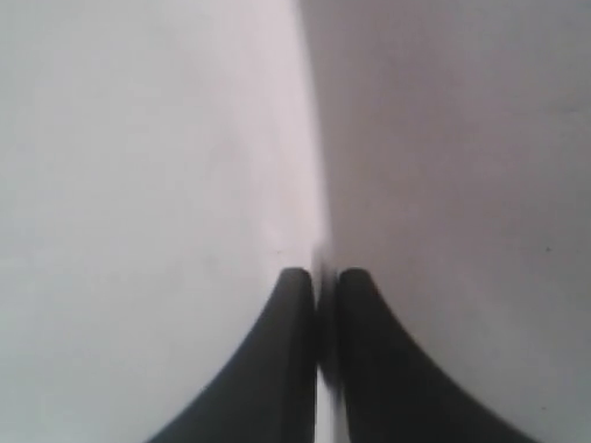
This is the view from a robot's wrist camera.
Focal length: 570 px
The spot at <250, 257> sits 16.6 cm from the camera.
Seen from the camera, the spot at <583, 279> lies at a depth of 15.1 cm.
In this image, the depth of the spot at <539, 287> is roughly 15.4 cm.
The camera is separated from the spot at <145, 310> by 17.2 cm.
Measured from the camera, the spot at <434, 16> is 16.1 cm away.
